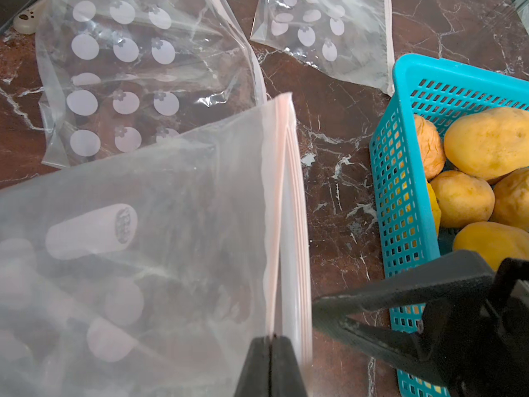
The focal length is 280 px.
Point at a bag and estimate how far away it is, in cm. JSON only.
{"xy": [146, 60], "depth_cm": 31.4}
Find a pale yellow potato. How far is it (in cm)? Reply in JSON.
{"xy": [491, 143], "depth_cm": 29.3}
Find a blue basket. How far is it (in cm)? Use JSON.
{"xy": [444, 89], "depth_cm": 32.2}
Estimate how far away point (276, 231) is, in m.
0.099
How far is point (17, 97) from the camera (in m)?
0.272
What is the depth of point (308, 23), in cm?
37.9
